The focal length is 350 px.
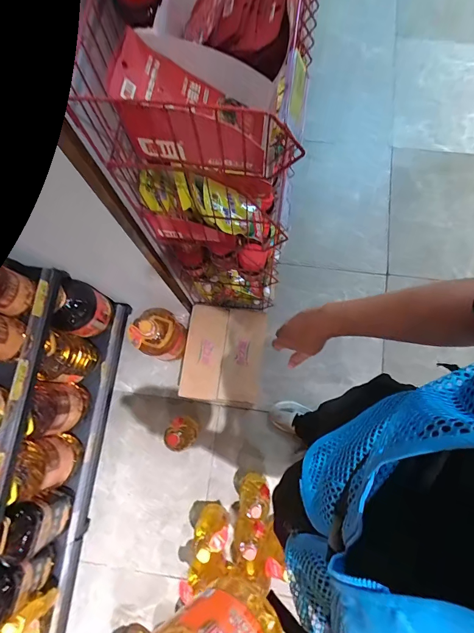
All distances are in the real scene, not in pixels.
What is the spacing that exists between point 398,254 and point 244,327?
2.822 ft

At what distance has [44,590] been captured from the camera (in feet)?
3.595

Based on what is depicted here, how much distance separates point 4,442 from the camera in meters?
0.849

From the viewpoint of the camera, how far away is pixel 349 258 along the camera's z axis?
58.47 inches

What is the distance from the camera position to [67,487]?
117.5 centimetres

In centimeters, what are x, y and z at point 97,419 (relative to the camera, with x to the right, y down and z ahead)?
(-49.7, 36.7, 124.6)

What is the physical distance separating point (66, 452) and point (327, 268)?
1.190m

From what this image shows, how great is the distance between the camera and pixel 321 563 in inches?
15.27

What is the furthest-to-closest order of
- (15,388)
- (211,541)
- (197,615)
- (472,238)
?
1. (472,238)
2. (211,541)
3. (15,388)
4. (197,615)

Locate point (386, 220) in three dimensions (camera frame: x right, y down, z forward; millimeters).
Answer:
(666, -427, 1559)

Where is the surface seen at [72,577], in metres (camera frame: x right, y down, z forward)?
(-0.534, 0.847, 1.138)

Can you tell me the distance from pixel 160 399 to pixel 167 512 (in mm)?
412

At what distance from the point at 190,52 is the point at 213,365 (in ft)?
3.150

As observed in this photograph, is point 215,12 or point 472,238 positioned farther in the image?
point 472,238

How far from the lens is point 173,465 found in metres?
1.344

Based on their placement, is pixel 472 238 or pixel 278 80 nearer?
pixel 278 80

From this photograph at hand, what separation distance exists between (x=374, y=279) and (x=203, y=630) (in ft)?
4.574

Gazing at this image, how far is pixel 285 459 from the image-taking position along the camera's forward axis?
1.317 metres

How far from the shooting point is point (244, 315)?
4.120 ft

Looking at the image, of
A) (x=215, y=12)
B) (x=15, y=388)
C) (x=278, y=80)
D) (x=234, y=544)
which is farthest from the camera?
(x=234, y=544)

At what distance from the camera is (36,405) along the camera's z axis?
995 mm

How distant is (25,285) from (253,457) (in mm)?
965

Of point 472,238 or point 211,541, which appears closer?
point 211,541
